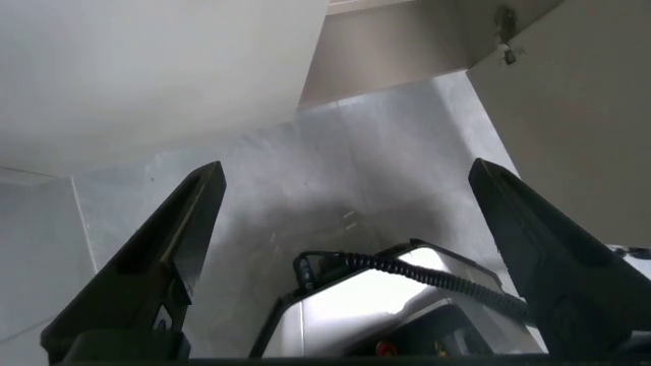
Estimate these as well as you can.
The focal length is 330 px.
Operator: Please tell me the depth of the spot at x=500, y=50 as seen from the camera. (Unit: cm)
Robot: 57.2 cm
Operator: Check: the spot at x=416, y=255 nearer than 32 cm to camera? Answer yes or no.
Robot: No
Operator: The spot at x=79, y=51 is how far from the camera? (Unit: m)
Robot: 0.232 m
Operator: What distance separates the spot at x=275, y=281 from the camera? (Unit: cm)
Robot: 69.9 cm
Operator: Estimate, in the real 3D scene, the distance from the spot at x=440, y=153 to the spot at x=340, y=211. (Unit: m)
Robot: 0.273 m
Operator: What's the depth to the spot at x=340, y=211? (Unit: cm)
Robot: 73.0 cm
